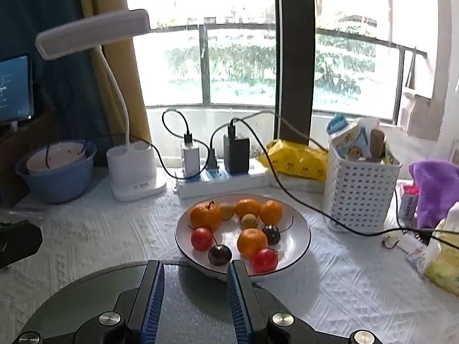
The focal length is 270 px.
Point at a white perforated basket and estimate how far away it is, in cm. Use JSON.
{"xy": [357, 189], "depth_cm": 32.6}
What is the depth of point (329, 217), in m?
0.363
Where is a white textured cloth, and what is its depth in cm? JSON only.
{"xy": [362, 285], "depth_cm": 27.6}
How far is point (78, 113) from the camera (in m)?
0.546
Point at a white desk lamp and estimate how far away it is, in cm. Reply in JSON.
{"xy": [135, 179], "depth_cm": 51.3}
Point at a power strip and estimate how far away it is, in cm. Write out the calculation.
Position in the image: (212, 183)
Edge pixels: (175, 185), (268, 169)
Apparent span = sqrt((268 - 175)^2 + (185 - 169)^2) = 94 px
True span: about 17.6 cm
Depth = focal length * true span / apparent span = 270 * 17.6 / 94 = 50.6 cm
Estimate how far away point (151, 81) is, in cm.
196.0
